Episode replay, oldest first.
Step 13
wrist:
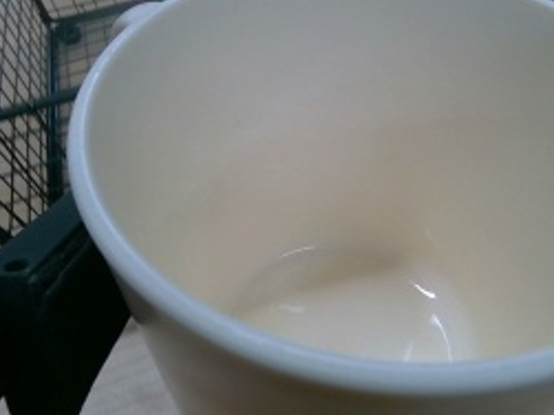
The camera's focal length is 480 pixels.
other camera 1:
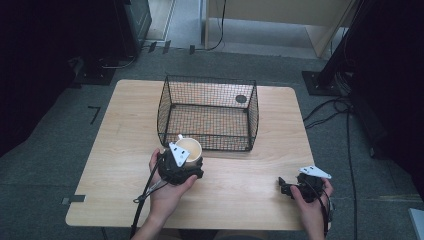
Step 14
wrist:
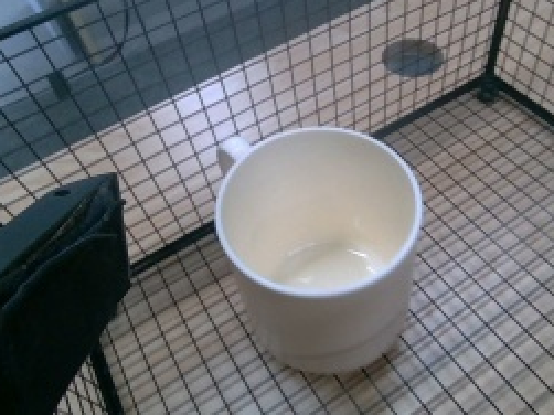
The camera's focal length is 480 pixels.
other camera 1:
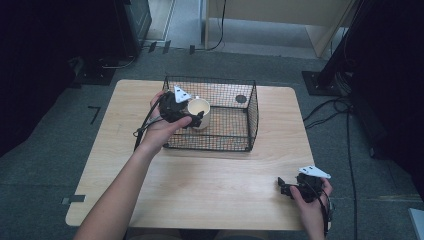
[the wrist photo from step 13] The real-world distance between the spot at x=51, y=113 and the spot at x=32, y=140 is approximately 1.9 cm.
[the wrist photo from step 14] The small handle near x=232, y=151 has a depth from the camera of 23.5 cm.
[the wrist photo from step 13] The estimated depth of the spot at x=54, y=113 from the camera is 28.1 cm.
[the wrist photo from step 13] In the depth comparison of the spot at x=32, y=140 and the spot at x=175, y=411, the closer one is the spot at x=175, y=411.
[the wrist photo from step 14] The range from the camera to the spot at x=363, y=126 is 34.3 cm.
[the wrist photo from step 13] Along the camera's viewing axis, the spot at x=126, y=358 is 20.1 cm out.
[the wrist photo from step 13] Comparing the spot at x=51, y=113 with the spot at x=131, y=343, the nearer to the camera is the spot at x=131, y=343.
